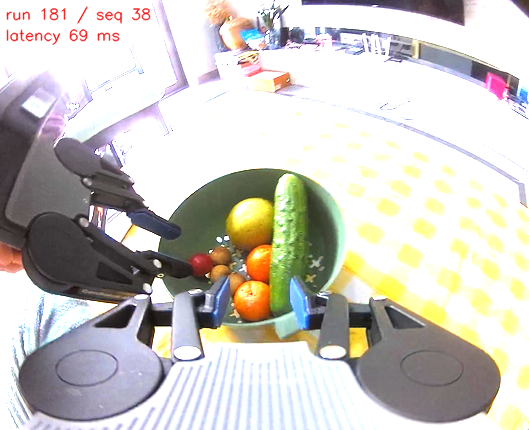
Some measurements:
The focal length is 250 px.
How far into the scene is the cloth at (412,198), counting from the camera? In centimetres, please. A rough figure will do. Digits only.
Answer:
33
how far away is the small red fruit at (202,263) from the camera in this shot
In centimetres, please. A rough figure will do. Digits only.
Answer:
28
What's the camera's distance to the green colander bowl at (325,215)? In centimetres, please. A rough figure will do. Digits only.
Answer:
27
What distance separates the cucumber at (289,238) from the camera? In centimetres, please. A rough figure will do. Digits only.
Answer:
24
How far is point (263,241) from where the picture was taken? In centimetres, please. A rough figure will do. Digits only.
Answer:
29
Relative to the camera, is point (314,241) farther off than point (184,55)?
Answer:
no
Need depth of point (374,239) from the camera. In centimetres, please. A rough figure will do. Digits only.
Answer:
30
